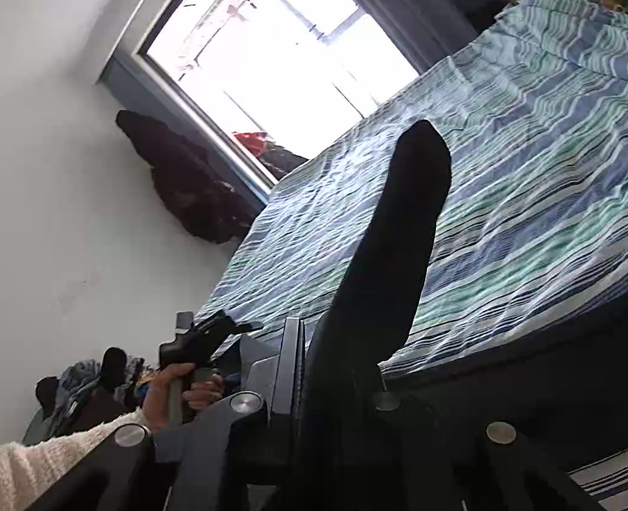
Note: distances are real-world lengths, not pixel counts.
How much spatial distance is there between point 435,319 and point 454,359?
86mm

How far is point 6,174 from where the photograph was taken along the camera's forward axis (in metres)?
1.800

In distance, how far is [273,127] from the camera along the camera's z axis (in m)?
3.132

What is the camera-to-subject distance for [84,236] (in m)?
2.136

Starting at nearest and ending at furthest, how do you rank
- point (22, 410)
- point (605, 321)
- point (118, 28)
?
point (605, 321) < point (22, 410) < point (118, 28)

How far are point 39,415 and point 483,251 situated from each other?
2.044m

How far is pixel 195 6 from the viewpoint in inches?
100.23

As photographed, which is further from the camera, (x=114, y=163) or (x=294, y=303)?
(x=114, y=163)

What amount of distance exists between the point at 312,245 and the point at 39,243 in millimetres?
1907

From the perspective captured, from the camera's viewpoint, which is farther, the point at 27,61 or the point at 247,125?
the point at 247,125

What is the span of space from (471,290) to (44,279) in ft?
7.459

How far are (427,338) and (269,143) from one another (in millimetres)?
3053

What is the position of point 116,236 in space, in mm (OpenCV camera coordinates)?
(-1360, -110, 2329)

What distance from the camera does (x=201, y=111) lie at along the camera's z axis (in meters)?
3.034

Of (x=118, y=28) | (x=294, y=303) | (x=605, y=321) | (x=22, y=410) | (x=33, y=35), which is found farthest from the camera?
(x=118, y=28)

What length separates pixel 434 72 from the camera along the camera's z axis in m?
1.416

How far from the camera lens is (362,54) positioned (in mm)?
2426

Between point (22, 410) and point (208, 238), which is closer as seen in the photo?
point (22, 410)

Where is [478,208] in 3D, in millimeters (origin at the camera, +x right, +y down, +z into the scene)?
(270, -74, 567)

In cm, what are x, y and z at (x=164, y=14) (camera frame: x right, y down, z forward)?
(-129.2, -205.2, 254.9)

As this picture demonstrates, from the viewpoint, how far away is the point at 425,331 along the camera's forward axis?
446mm

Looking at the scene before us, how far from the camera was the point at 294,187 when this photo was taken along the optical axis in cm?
177.2

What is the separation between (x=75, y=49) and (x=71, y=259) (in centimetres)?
190.9
